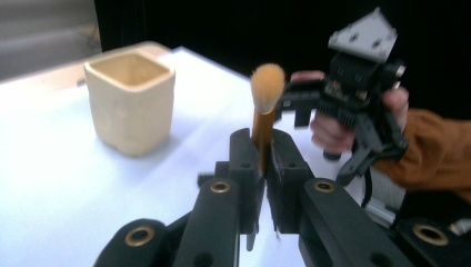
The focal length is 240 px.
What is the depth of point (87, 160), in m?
0.305
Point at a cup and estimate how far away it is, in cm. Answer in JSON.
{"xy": [131, 100], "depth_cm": 26.4}
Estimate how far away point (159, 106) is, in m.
0.303
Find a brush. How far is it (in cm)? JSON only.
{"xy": [267, 88], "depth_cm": 7.5}
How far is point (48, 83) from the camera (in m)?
0.427
